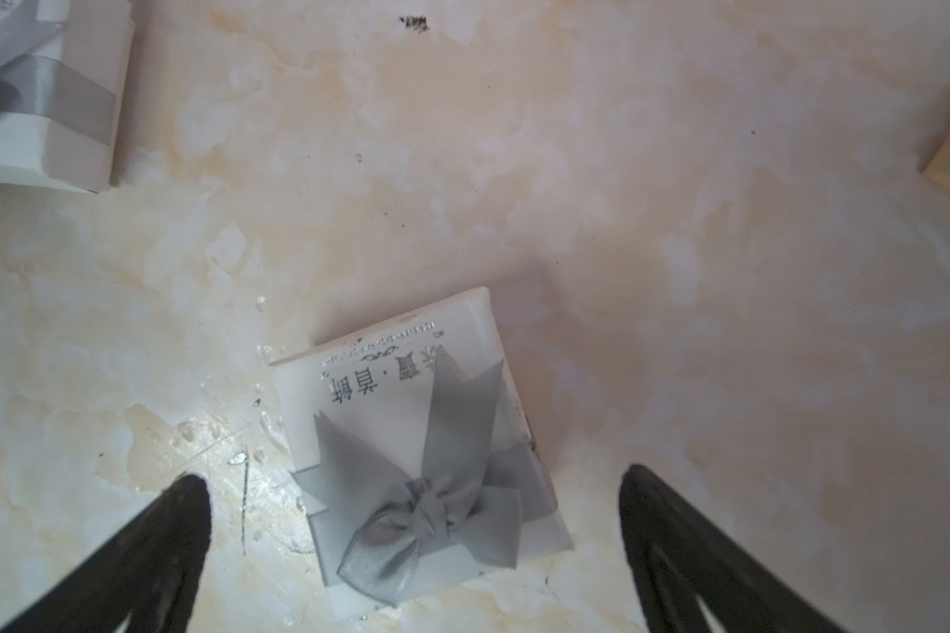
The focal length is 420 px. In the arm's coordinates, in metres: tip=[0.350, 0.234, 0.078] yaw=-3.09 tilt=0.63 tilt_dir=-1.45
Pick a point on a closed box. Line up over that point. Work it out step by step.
Closed box: at (394, 409)
Going straight down, the gripper lands at: (422, 454)
Gap right in the picture ≈ -0.008 m
Gap up in the picture ≈ 0.012 m
Picture right, in the arm's axes = (cos(yaw), sin(yaw)) = (cos(-3.09), sin(-3.09)) = (-0.999, -0.052)
Picture up, in the arm's axes = (-sin(yaw), cos(yaw)) = (0.052, -0.999)
Move = gap right × picture right + gap up × picture up = -0.008 × (-0.999, -0.052) + 0.012 × (0.052, -0.999) = (0.009, -0.012) m
New position = tip + move = (0.350, 0.234) + (0.009, -0.012) = (0.359, 0.222) m
Distance to move = √(0.009² + (-0.012)²) = 0.015 m
Lined up before the move (within 0.02 m)? 0.015 < 0.02, so yes
